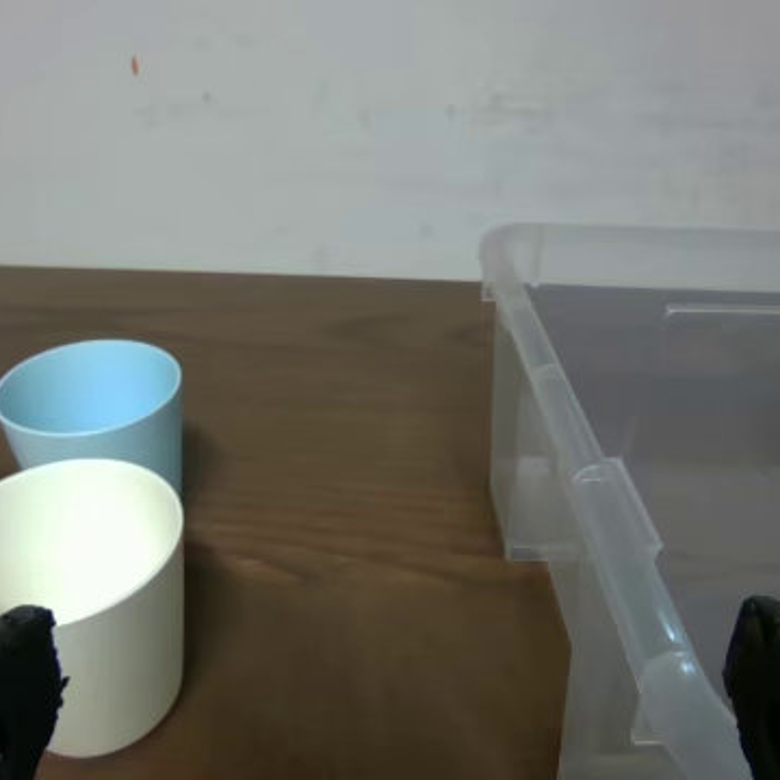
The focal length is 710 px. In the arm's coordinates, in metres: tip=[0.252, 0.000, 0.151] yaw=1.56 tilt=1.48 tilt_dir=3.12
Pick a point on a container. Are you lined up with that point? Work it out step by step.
Container: pixel (709, 349)
Going straight down, the gripper lands: below the image
Offset right in the image ≈ 0.168 m
Offset up in the image ≈ 0.244 m
Image right, in the arm's axes = (cos(yaw), sin(yaw)) = (cos(1.56), sin(1.56)) = (0.011, 1.000)
Image up, in the arm's axes = (-sin(yaw), cos(yaw)) = (-1.000, 0.011)
Move = offset right × image right + offset up × image up = 0.168 × (0.011, 1.000) + 0.244 × (-1.000, 0.011) = (-0.242, 0.171) m
Goal = tip + move = (0.252, 0.000) + (-0.242, 0.171) = (0.010, 0.171) m
Length of the move = √((-0.242)² + 0.171²) = 0.296 m
Lined up (within 0.02 m)? 0.296 ≥ 0.02, so no
